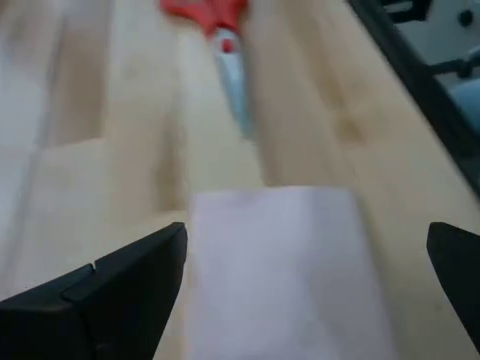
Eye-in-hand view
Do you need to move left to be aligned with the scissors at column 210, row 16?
yes
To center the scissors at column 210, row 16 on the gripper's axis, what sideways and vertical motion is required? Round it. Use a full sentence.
The sideways and vertical offset from the gripper's axis to the scissors at column 210, row 16 is 7 cm left and 9 cm up.
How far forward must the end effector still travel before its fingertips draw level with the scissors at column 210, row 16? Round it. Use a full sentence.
Along the gripper's pointing direction, the scissors at column 210, row 16 lies ahead of the fingertips by 20 cm.
